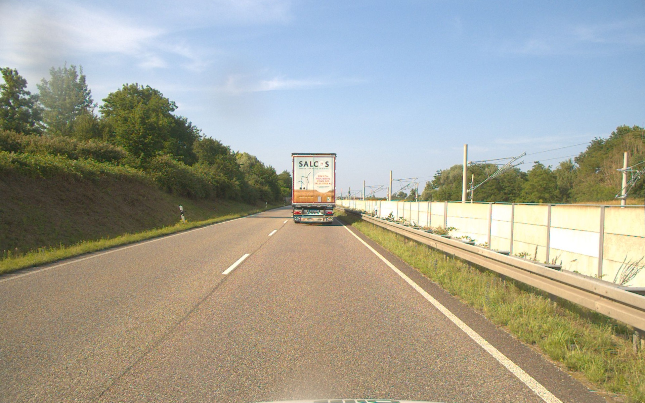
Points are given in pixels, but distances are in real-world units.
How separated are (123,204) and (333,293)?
2339 cm

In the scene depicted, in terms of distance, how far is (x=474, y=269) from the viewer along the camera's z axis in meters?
11.1

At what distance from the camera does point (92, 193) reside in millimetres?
26691

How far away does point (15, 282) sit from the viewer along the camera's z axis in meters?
9.17

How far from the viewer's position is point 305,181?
30.9 meters

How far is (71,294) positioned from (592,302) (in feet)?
24.1

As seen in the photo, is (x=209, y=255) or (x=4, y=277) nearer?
(x=4, y=277)

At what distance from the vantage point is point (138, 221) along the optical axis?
2826cm

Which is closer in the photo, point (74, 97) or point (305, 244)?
point (305, 244)

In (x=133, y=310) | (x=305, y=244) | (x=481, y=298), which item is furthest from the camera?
(x=305, y=244)

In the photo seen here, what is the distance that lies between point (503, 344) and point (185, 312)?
4.05 meters

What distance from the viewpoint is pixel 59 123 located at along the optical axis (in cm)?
6669

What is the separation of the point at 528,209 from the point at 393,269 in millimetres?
20489

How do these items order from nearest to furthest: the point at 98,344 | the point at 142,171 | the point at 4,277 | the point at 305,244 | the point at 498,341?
the point at 98,344 → the point at 498,341 → the point at 4,277 → the point at 305,244 → the point at 142,171

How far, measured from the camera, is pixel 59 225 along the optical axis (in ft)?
65.0

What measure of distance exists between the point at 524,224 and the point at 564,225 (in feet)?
15.9

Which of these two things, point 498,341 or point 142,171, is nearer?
point 498,341

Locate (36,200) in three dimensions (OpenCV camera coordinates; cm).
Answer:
(-1106, 7, 2058)

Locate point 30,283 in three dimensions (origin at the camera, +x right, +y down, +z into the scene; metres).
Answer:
(-5.11, 1.40, 9.33)

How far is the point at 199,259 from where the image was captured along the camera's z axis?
532 inches

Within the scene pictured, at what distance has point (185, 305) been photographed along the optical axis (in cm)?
769

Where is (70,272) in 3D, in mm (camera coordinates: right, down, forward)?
(-5080, 1401, 10716)

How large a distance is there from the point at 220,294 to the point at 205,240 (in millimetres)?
10595
